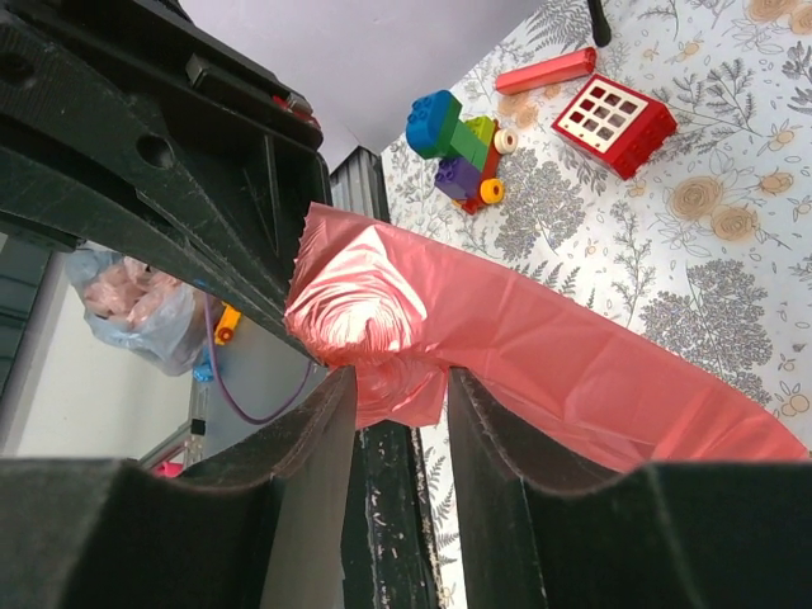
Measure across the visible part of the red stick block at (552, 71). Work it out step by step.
Actual size ~ 12.0 cm
Endpoints: (496, 88), (596, 58)
Size in pixels = sqrt((596 - 496)**2 + (88 - 58)**2) = 104 px
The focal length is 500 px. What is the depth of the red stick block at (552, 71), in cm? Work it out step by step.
Depth = focal length * actual size / size in pixels = 500 * 12.0 / 104 = 57.7 cm
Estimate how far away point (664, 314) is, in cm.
39.8
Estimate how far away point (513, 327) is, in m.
0.149
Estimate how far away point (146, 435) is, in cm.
217.2
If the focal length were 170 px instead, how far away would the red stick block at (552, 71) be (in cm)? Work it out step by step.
Depth = focal length * actual size / size in pixels = 170 * 12.0 / 104 = 19.6 cm
